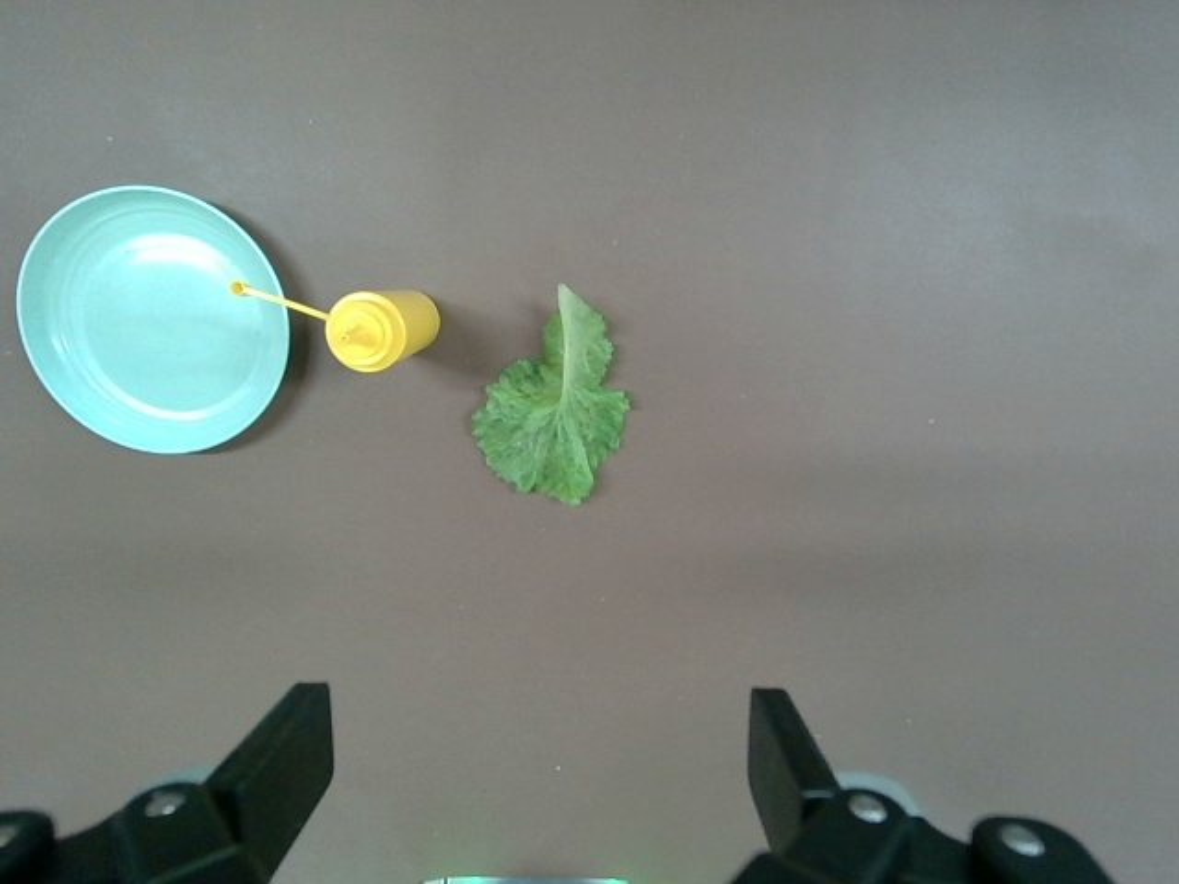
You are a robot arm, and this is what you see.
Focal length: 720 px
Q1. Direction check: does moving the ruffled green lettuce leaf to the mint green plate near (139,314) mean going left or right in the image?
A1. left

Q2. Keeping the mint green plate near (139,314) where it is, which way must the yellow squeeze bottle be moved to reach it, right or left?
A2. left

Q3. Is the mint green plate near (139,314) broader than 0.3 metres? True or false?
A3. false

